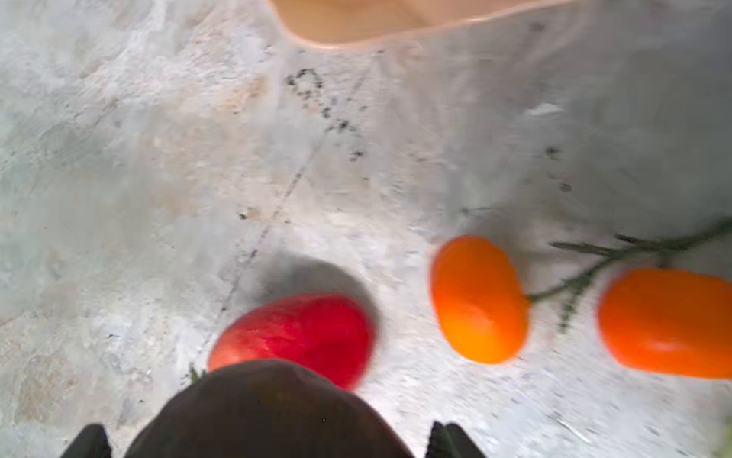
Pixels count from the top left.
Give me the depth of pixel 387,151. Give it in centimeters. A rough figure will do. I'd say 24 centimeters.
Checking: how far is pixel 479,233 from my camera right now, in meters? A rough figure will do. Pixel 479,233 sits about 0.23 meters away.
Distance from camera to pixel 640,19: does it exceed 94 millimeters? Yes
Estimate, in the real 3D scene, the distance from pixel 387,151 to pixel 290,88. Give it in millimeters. 60 millimeters or so.
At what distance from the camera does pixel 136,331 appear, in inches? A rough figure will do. Around 11 inches.
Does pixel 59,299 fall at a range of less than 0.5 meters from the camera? Yes
